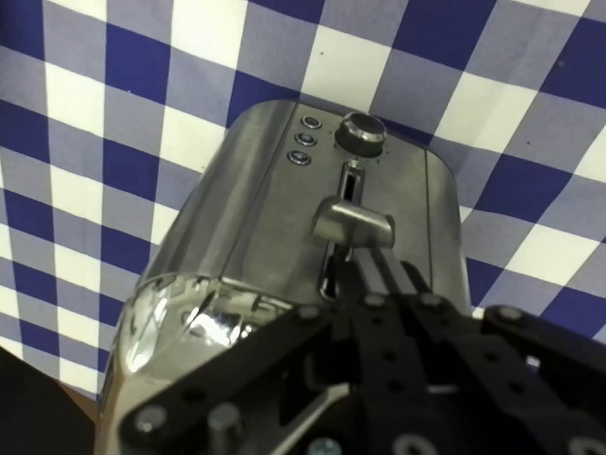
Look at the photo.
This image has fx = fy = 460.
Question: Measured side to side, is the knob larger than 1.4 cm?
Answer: yes

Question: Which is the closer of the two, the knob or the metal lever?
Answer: the metal lever

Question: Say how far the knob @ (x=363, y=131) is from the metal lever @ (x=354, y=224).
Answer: around 8.7 cm

